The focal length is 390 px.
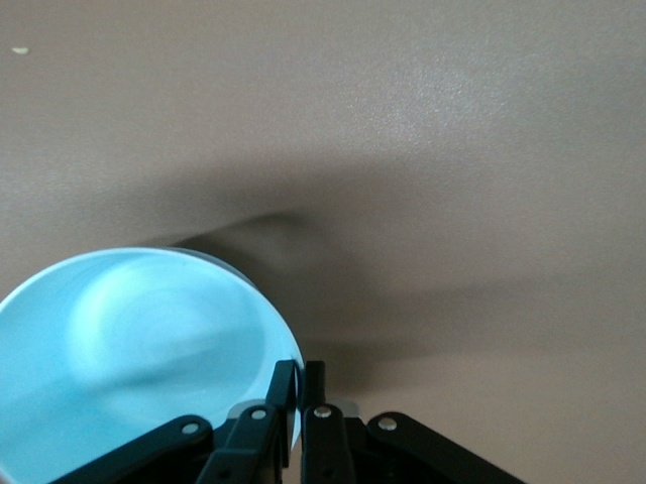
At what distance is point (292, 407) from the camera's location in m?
0.141

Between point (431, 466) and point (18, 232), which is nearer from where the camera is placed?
point (431, 466)

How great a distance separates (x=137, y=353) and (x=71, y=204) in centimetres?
7.7

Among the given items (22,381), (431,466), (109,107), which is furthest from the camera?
(109,107)

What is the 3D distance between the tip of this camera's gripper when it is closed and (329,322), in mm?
34

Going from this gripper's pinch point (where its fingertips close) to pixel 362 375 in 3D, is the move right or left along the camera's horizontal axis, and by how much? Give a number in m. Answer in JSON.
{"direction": "right", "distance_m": 0.029}

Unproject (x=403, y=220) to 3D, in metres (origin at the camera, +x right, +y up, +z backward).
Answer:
(0.034, 0.010, -0.173)

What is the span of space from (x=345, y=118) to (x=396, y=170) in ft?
0.102

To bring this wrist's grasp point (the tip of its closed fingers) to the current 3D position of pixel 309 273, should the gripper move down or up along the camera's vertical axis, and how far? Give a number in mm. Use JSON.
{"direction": "up", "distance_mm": 46}

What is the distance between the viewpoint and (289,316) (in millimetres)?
186

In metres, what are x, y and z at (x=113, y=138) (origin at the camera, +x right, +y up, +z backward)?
(-0.096, 0.047, -0.175)

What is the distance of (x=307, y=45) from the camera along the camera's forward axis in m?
0.161

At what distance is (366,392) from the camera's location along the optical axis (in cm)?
19.2

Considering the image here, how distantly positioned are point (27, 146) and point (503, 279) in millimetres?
226

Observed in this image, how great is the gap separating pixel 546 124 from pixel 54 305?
212 millimetres

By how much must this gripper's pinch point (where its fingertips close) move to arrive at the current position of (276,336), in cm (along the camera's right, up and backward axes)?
(-1.1, 1.8, -1.1)

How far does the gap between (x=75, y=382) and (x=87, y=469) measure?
0.087 m

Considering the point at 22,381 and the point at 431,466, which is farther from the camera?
the point at 22,381

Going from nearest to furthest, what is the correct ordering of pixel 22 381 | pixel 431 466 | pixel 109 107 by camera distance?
pixel 431 466
pixel 22 381
pixel 109 107

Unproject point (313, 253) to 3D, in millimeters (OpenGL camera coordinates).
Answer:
(-6, -5, -179)

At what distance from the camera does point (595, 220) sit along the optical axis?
166mm

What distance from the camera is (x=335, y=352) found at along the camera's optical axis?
18.9 centimetres

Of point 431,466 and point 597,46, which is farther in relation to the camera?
point 597,46

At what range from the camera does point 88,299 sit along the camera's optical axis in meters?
0.165

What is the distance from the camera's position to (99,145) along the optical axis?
0.578 ft

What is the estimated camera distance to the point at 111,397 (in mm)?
174

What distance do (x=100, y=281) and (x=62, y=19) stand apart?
4.48 inches
